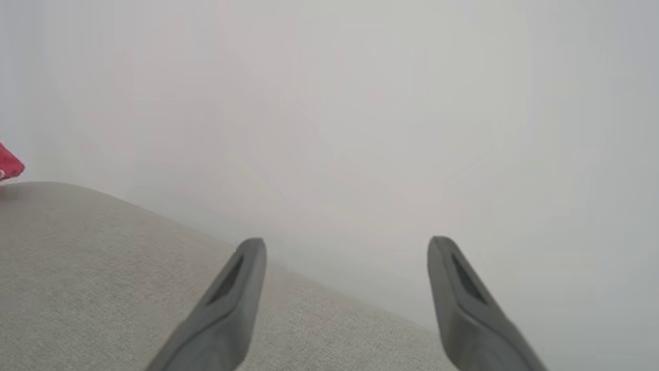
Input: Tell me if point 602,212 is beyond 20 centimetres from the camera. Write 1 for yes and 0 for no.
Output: 1
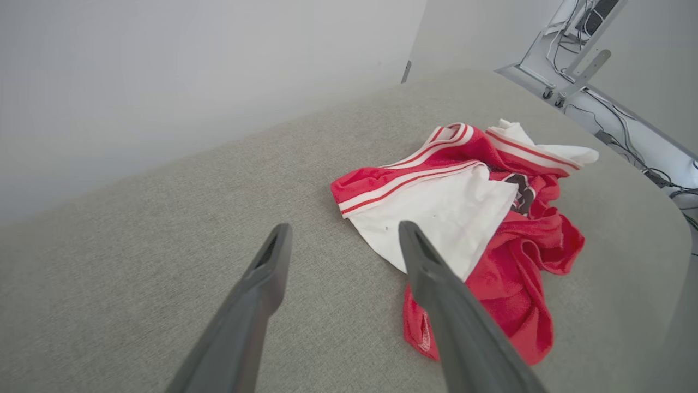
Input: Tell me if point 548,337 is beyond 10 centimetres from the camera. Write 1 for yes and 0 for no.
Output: 1
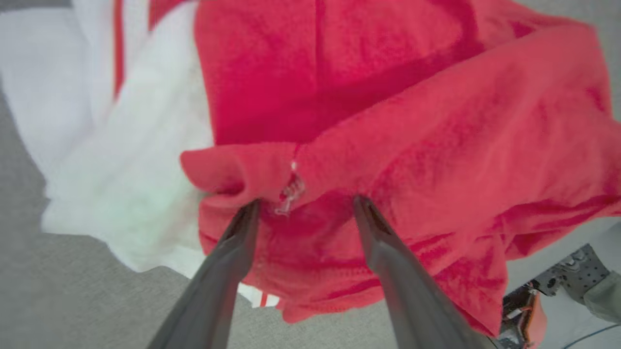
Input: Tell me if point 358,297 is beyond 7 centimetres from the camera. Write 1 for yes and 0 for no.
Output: 1
